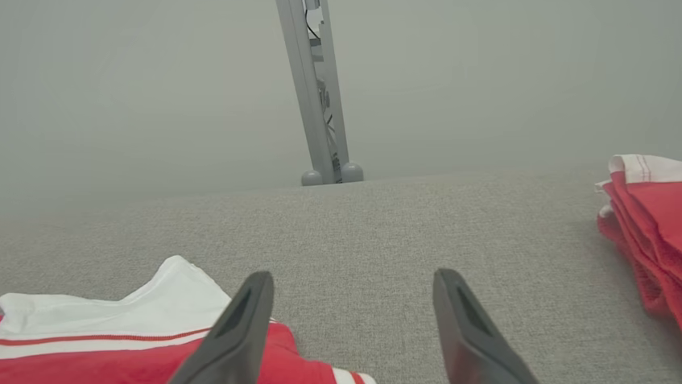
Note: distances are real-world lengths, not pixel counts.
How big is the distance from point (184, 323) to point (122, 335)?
33 millimetres

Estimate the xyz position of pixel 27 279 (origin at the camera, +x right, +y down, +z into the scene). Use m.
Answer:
(-0.267, 0.074, 0.332)

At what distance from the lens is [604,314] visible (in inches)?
8.81

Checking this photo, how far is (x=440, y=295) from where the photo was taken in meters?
0.096

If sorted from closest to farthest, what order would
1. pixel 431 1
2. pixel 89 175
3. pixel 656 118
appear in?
pixel 431 1 < pixel 656 118 < pixel 89 175

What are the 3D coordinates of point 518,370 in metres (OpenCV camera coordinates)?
(0.033, 0.033, 0.070)

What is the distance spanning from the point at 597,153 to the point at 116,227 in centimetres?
73.2

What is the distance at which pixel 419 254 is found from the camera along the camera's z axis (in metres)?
0.292

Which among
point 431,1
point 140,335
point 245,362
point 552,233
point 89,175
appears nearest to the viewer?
point 245,362

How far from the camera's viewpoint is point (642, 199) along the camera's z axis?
23.8 cm

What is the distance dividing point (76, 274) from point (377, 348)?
0.870 feet

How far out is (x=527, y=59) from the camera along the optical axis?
62.5 centimetres

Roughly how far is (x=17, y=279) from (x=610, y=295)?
0.456 meters

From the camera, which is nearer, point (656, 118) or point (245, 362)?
point (245, 362)

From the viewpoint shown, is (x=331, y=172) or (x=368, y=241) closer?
(x=368, y=241)

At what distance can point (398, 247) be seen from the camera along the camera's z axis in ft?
0.993

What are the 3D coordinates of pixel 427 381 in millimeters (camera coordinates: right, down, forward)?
(45, 100, 198)

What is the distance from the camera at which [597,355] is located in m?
0.200

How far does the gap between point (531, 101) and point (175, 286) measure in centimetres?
60.7

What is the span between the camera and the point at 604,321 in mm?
219

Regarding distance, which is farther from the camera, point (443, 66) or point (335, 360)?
point (443, 66)

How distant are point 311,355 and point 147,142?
62.8 cm

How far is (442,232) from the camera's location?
31.5 cm
